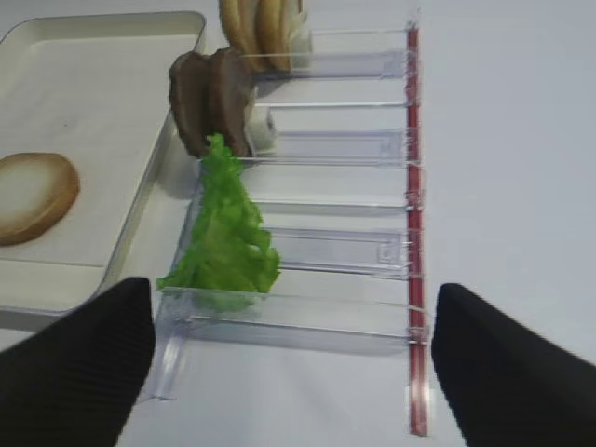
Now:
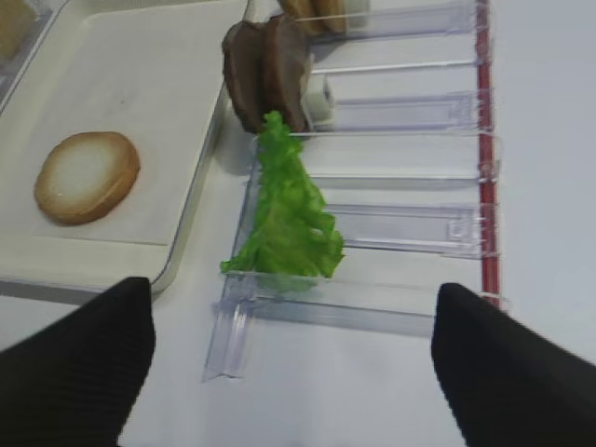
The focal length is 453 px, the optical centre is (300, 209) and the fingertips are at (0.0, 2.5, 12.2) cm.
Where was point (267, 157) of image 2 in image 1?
[208, 177]
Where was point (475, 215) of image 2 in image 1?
[403, 239]
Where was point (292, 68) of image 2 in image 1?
[237, 98]
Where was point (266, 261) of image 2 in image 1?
[204, 280]
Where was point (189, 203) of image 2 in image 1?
[128, 225]
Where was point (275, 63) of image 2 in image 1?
[220, 91]
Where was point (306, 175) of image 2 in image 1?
[245, 194]
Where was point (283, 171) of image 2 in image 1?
[223, 190]
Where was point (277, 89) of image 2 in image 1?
[222, 116]
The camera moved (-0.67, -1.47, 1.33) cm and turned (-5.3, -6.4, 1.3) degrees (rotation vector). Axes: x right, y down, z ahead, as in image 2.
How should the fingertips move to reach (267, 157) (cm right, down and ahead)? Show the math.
Match in image 1: (208, 177)
Lens distortion: small
With the camera's turn undone = (208, 177) rotated by (5.3, 6.4, -1.3) degrees = (258, 137)
Disparity in y = 137 - 157 = -20 px
Pixels from centre = 137 - 209 = -72 px
Depth = (focal length × move down - pixels from centre × move ahead) / disparity = (453 × (-1.47) - (-72) × 1.33) / (-20) = (-665.91 - (-95.76)) / (-20) = -570.15 / (-20) = 28.5 cm
Right of the camera = (x - centre x) × depth / focal length = (267 - 300) × 28.5 / 453 = -2.1 cm
Down from the camera = (y - centre y) × depth / focal length = (157 - 209) × 28.5 / 453 = -3.3 cm
From the fingertips = (right, down, depth) - fingertips = (-2.1, -3.3, 28.5) - (0.0, 2.5, 12.2) = (-2.1, -5.8, 16.3) cm
If I closed now, would that point be between the fingertips? no
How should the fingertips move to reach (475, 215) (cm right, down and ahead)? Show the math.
Match in image 1: (403, 239)
Lens distortion: small
With the camera's turn undone = (403, 239) rotated by (5.3, 6.4, -1.3) degrees = (458, 194)
Disparity in y = 194 - 215 = -21 px
Pixels from centre = 194 - 209 = -15 px
Depth = (focal length × move down - pixels from centre × move ahead) / disparity = (453 × (-1.47) - (-15) × 1.33) / (-21) = (-665.91 - (-19.95)) / (-21) = -645.96 / (-21) = 30.8 cm
Right of the camera = (x - centre x) × depth / focal length = (475 - 300) × 30.8 / 453 = 11.9 cm
Down from the camera = (y - centre y) × depth / focal length = (215 - 209) × 30.8 / 453 = 0.4 cm
From the fingertips = (right, down, depth) - fingertips = (11.9, 0.4, 30.8) - (0.0, 2.5, 12.2) = (11.9, -2.1, 18.6) cm
If I closed now, would that point be between the fingertips? no
